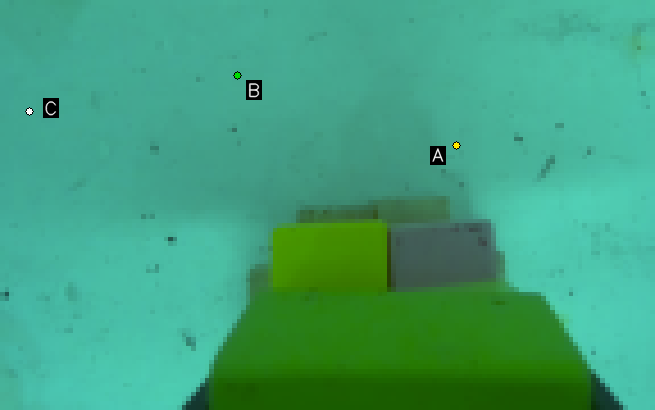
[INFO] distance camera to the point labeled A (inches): 6.9
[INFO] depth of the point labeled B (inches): 7.0
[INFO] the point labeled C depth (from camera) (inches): 7.1
